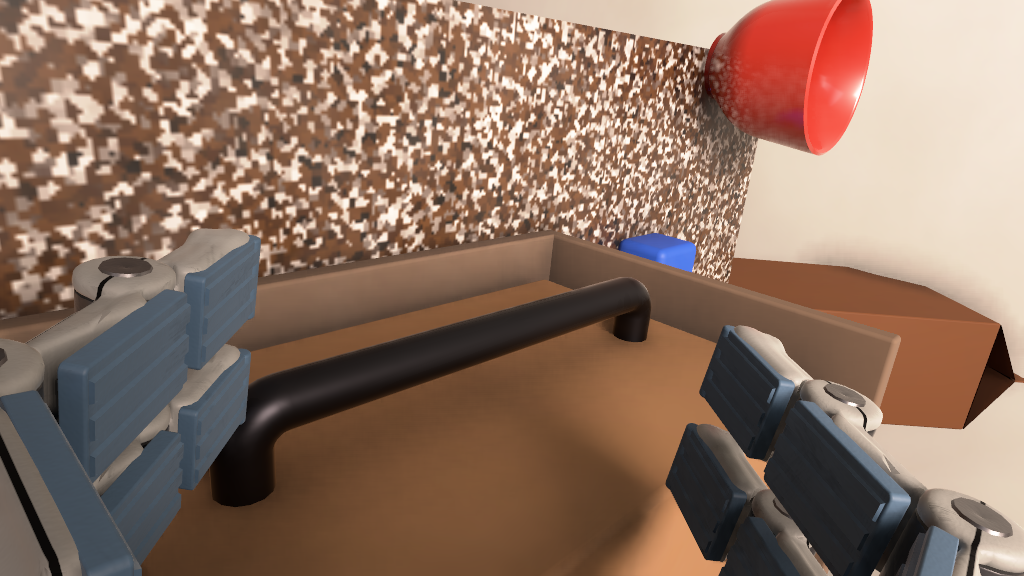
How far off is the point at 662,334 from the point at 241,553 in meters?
0.205

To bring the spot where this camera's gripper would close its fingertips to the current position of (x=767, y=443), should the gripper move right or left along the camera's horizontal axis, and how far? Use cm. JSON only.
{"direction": "right", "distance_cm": 6.0}

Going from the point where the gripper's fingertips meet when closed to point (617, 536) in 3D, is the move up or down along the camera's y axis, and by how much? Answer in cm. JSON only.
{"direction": "down", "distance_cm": 4.3}

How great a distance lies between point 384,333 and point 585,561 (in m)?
0.143

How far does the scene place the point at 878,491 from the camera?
0.097 m

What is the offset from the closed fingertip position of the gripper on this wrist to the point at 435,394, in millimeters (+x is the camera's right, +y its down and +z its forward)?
(-20, 16, 76)

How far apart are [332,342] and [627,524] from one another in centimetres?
14.2

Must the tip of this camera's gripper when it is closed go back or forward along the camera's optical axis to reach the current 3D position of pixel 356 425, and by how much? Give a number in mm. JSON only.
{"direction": "forward", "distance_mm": 52}

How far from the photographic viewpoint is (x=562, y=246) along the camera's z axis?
37.7 cm

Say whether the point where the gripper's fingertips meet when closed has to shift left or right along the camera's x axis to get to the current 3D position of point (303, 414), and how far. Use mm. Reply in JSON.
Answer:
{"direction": "left", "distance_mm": 48}

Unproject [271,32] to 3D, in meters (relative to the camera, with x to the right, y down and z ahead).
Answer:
(-0.092, -0.098, 0.240)

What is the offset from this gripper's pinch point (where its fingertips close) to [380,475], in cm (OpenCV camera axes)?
(-3.0, 3.1, 2.9)

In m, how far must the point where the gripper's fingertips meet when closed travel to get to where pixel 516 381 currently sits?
0.092

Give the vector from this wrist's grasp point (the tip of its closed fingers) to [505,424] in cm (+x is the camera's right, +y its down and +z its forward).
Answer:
(0.5, 2.3, 6.1)

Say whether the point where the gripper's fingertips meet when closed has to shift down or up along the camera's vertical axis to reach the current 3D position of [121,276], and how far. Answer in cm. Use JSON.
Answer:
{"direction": "up", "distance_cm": 2.4}

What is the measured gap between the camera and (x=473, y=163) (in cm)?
33.3

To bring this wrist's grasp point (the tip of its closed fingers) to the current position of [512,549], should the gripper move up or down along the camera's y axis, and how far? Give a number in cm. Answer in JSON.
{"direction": "down", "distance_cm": 4.2}

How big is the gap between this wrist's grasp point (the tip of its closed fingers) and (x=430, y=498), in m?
0.044

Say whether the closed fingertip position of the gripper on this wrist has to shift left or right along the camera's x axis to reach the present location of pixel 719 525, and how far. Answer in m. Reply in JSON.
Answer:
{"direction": "right", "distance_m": 0.052}

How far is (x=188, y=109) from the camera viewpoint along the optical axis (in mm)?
227
